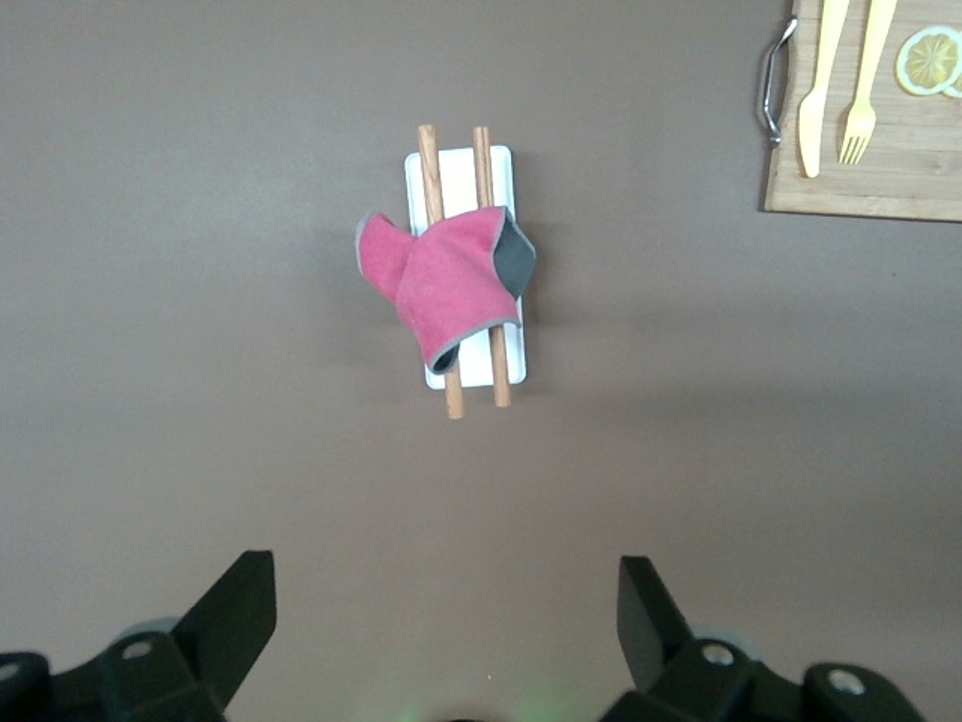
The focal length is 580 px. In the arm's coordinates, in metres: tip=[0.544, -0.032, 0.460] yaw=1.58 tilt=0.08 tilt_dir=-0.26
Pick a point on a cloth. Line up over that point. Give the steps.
Cloth: at (456, 279)
Going straight down, the gripper lands at: (484, 357)
Offset right in the picture ≈ -0.017 m
Offset up in the picture ≈ 0.083 m
Picture right, in the arm's axes = (cos(yaw), sin(yaw)) = (cos(1.58), sin(1.58)) = (-0.009, 1.000)
Picture up, in the arm's axes = (-sin(yaw), cos(yaw)) = (-1.000, -0.009)
Move = offset right * picture right + offset up * picture up = -0.017 * (-0.009, 1.000) + 0.083 * (-1.000, -0.009) = (-0.083, -0.018) m
Target = tip + move = (0.544, -0.032) + (-0.083, -0.018) = (0.461, -0.050) m
Distance to move = sqrt((-0.083)^2 + (-0.018)^2) = 0.085 m
Lined up before moving (within 0.02 m)? 0.085 >= 0.02, so no
